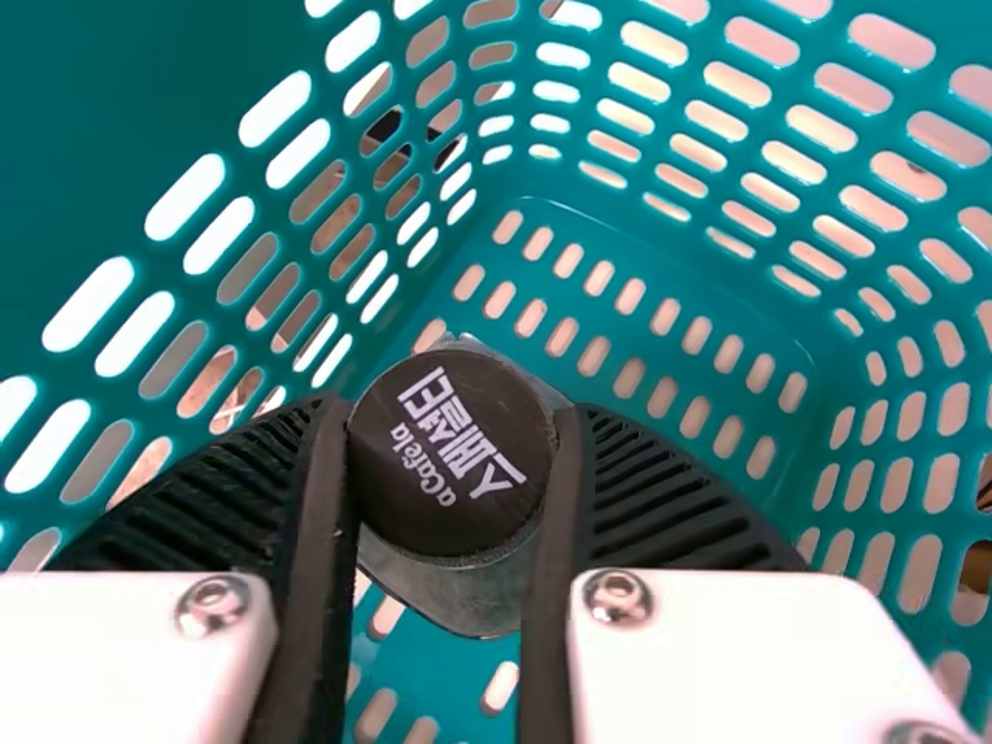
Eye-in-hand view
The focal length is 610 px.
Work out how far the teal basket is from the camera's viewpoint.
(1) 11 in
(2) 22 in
1
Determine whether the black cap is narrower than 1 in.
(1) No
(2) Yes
1
